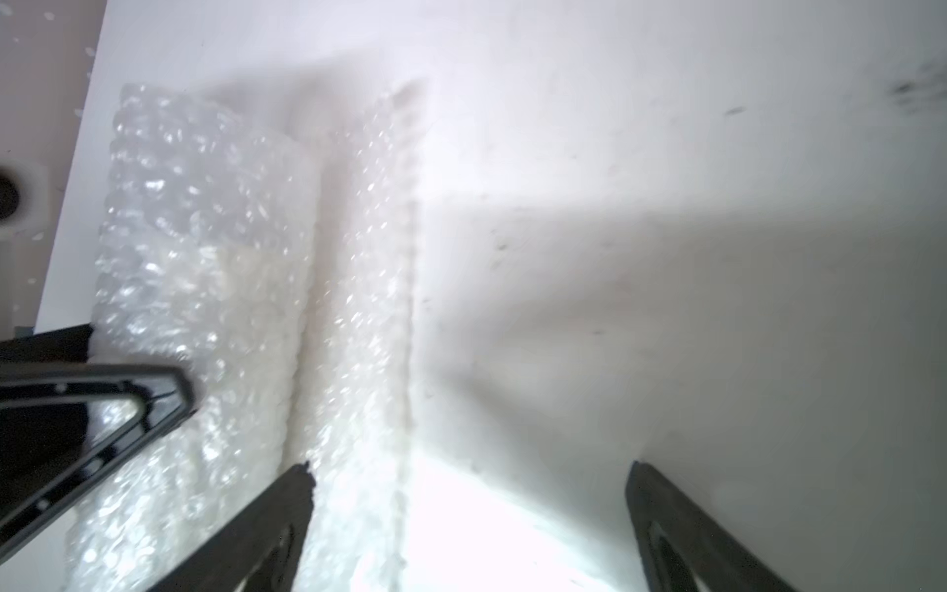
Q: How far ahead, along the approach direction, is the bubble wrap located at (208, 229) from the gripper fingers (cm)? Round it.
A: ~6 cm.
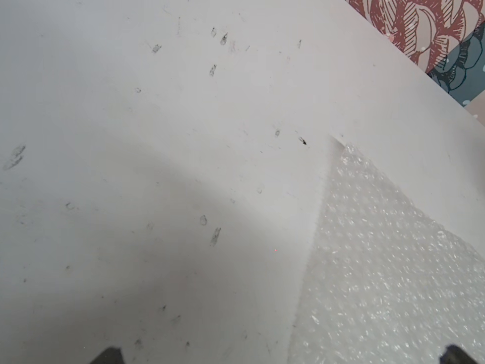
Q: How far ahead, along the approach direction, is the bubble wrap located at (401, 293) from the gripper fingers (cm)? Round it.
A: ~12 cm.
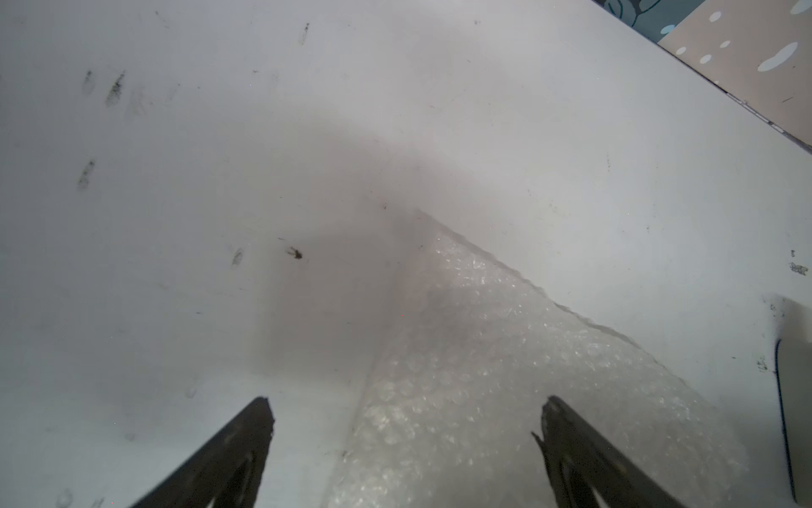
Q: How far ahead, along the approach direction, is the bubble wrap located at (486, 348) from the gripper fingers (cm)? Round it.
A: ~5 cm.
